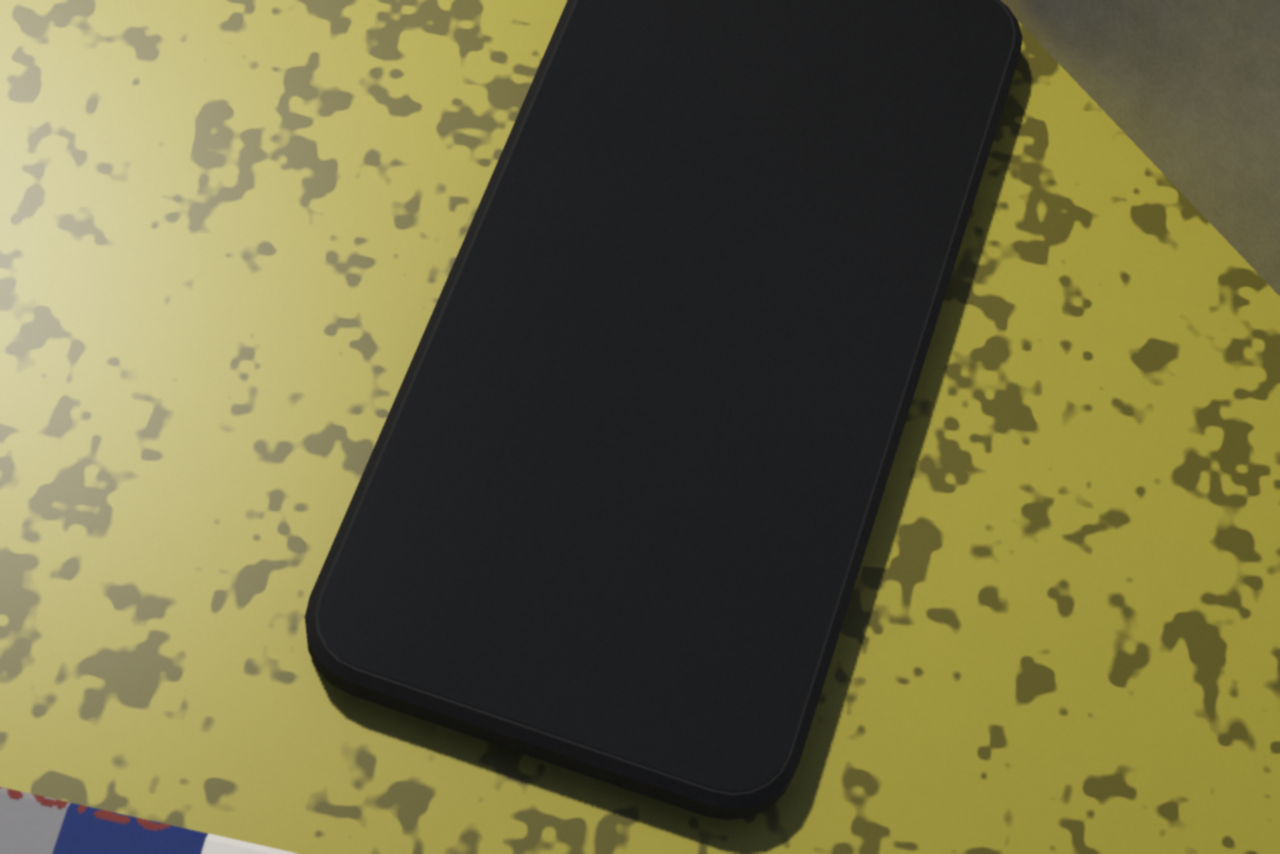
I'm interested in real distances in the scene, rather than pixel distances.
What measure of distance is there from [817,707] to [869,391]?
0.051 m

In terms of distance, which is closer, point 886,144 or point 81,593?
point 81,593

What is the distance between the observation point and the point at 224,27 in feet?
1.326

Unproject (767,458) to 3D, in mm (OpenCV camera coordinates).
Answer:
(19, 5, 366)

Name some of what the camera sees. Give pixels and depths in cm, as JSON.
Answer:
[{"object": "phone", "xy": [669, 388], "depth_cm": 37.0}]

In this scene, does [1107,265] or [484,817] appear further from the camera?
[1107,265]

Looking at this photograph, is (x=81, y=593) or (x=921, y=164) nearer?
(x=81, y=593)

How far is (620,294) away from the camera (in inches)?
14.85

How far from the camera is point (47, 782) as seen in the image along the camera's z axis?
0.342 metres

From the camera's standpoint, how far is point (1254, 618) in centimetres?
37.0

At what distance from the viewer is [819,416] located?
37.0 centimetres

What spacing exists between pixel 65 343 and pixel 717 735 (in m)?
0.119

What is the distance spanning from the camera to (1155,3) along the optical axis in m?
0.384

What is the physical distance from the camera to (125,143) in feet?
1.286

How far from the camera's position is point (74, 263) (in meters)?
0.381

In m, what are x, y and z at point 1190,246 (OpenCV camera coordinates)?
(0.092, -0.030, 0.400)

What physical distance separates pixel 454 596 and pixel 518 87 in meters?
0.097

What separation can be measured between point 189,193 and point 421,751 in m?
0.102
